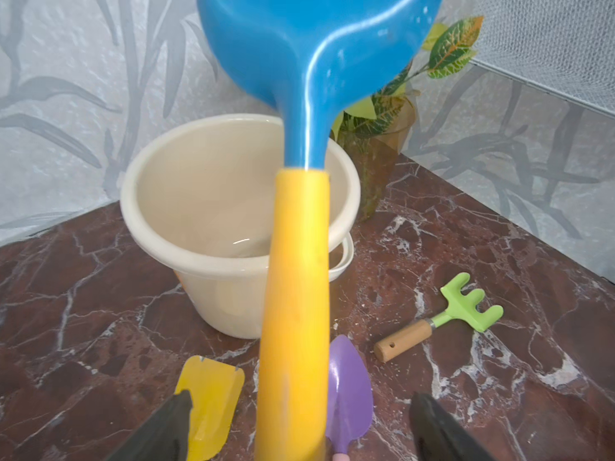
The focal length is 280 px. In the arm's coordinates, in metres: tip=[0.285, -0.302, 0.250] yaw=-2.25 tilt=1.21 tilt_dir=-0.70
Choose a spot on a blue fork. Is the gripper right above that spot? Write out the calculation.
Blue fork: pixel (296, 303)
Where the gripper would land: (298, 407)
Offset right in the picture ≈ -0.003 m
Offset up in the picture ≈ 0.017 m
Picture right, in the arm's axes = (cos(yaw), sin(yaw)) = (cos(-2.25), sin(-2.25)) = (-0.628, -0.778)
Picture up, in the arm's axes = (-sin(yaw), cos(yaw)) = (0.778, -0.628)
Move = offset right × picture right + offset up × picture up = -0.003 × (-0.628, -0.778) + 0.017 × (0.778, -0.628) = (0.015, -0.008) m
New position = tip + move = (0.285, -0.302) + (0.015, -0.008) = (0.300, -0.310) m
Distance to move = √(0.015² + (-0.008)²) = 0.017 m
Lined up (within 0.02 m)? 0.017 < 0.02, so yes
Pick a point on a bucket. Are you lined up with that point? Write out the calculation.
Bucket: pixel (219, 299)
Where the gripper would land: (298, 407)
Offset right in the picture ≈ -0.065 m
Offset up in the picture ≈ 0.115 m
Picture right, in the arm's axes = (cos(yaw), sin(yaw)) = (cos(-2.25), sin(-2.25)) = (-0.628, -0.778)
Picture up, in the arm's axes = (-sin(yaw), cos(yaw)) = (0.778, -0.628)
Move = offset right × picture right + offset up × picture up = -0.065 × (-0.628, -0.778) + 0.115 × (0.778, -0.628) = (0.130, -0.022) m
New position = tip + move = (0.285, -0.302) + (0.130, -0.022) = (0.415, -0.324) m
Distance to move = √(0.130² + (-0.022)²) = 0.132 m
Lined up (within 0.02 m)? 0.132 ≥ 0.02, so no
